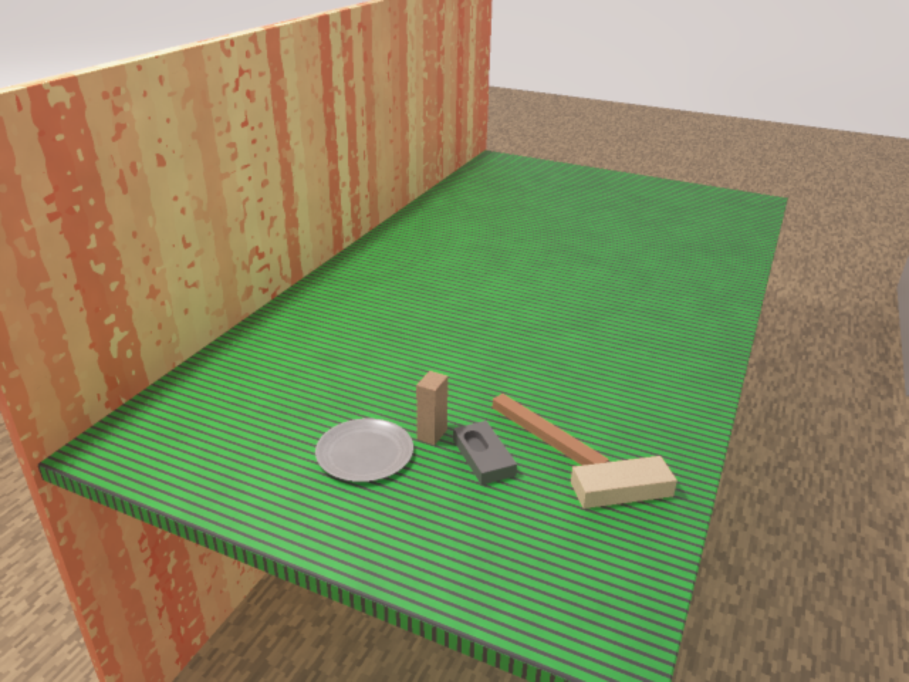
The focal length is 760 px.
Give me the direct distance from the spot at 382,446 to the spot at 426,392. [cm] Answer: 10.5
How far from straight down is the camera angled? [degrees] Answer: 59
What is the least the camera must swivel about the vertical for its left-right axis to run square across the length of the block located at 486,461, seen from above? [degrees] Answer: 23
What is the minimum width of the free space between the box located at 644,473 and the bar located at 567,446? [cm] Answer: 0.7
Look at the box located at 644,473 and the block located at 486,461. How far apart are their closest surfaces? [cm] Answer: 7.2
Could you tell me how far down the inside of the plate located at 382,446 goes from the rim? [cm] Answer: 0.8
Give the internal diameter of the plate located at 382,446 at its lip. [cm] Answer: 12.8
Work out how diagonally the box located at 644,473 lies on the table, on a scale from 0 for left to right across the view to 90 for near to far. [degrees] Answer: 12
